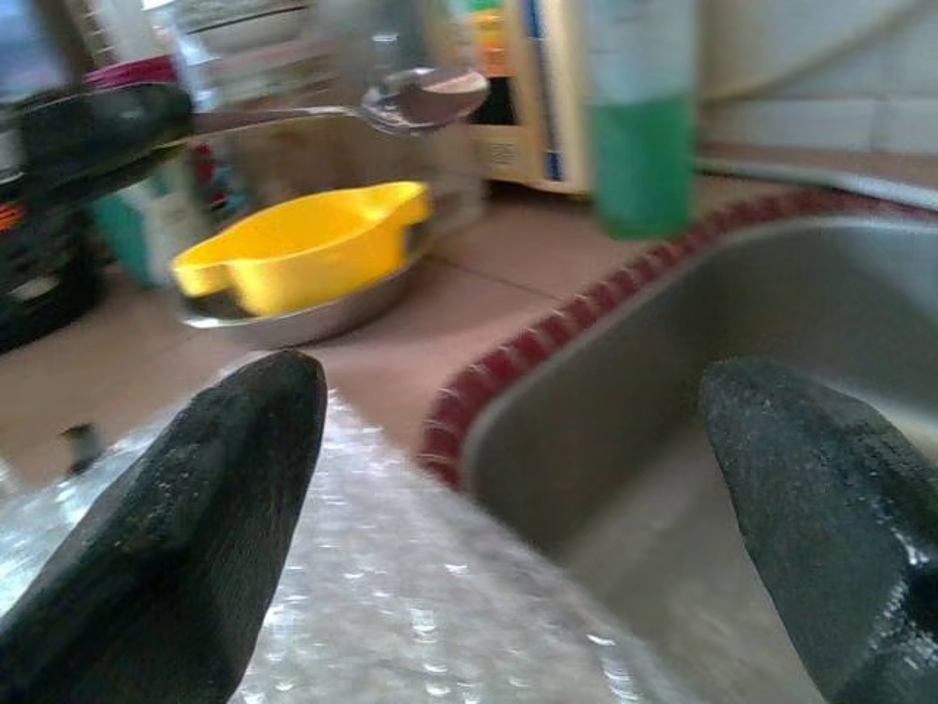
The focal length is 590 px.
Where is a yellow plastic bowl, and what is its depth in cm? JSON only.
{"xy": [324, 250], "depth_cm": 29.2}
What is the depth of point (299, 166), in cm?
42.6
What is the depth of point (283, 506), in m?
0.08
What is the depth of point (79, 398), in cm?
35.0
